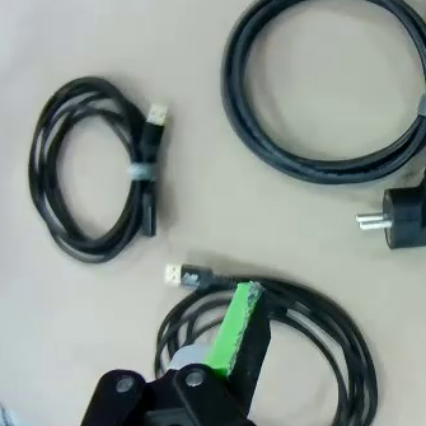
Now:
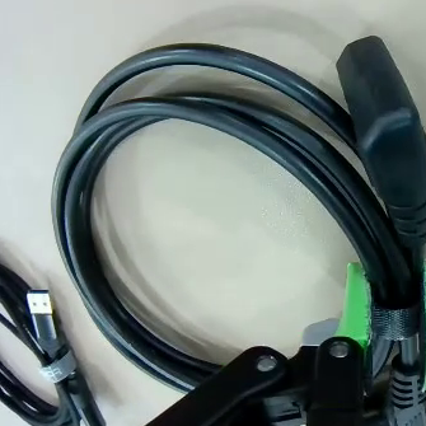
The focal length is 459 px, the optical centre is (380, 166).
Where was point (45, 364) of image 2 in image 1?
[135, 162]
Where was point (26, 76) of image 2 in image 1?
out of view
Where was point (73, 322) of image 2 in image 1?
[171, 141]
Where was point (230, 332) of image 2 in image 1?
[300, 137]
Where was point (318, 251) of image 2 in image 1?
[372, 82]
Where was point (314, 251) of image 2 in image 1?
[370, 82]
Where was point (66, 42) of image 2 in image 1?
out of view
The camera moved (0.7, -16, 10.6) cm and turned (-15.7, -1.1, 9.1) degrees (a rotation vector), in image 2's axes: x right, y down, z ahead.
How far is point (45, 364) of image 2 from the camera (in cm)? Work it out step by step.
Same point in image 1: (135, 162)
Lens distortion: too large to triangulate
Depth by eye ≈ 18.1 cm
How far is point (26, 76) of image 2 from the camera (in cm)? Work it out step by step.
Same point in image 1: out of view, so can't triangulate
Depth by eye ≈ 15.1 cm
